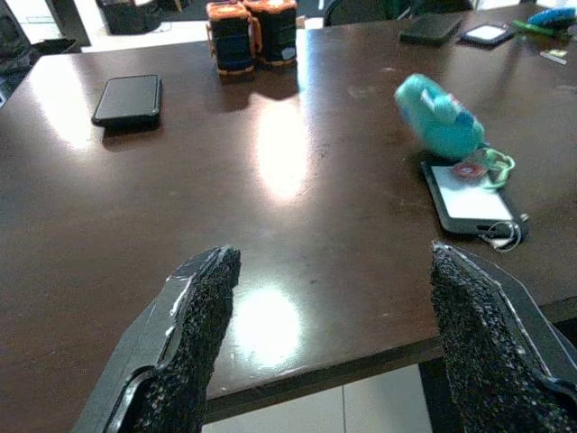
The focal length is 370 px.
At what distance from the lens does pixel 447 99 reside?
1.044 ft

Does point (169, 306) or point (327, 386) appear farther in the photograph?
point (327, 386)

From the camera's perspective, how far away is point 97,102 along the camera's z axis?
0.489m

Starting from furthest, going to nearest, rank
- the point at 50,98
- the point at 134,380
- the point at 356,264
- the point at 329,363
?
the point at 50,98 → the point at 356,264 → the point at 329,363 → the point at 134,380

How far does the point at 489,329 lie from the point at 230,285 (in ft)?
0.220

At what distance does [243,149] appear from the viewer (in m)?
0.386

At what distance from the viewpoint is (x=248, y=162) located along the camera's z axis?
36.5cm

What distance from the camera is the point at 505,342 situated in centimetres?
7.0

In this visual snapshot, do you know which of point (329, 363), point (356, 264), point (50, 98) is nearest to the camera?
point (329, 363)

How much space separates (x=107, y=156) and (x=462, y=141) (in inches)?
13.93

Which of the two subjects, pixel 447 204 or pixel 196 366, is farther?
pixel 447 204

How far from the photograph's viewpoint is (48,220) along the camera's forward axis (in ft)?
1.008

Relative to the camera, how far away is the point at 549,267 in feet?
0.802

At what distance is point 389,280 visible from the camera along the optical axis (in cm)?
24.4

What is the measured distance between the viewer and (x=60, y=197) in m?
0.333

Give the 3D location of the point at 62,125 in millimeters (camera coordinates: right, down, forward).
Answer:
(-280, -113, 444)

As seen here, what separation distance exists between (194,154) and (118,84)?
21.9cm

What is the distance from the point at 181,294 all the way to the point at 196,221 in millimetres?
225

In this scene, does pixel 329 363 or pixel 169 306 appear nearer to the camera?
pixel 169 306

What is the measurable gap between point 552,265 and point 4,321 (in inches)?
14.18

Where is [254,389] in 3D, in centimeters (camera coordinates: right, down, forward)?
(-2.0, 9.3, 19.9)

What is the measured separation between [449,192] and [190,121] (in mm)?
302

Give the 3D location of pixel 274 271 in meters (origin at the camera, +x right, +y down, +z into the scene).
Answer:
(-0.012, 0.038, 0.256)
